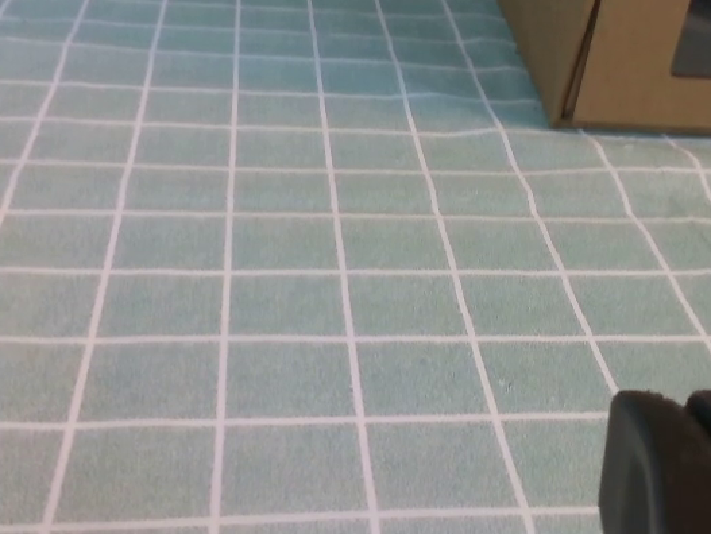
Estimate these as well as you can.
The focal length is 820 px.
How far do you reckon the point at (412, 174) is from the point at (259, 391)? Measure in centimeters.
14.9

Tell me the distance from the camera to the point at (412, 174). Measure in centimeters.
38.0

How far off is the point at (240, 235) from whoever took this picture? Measure in centimeters.
33.6

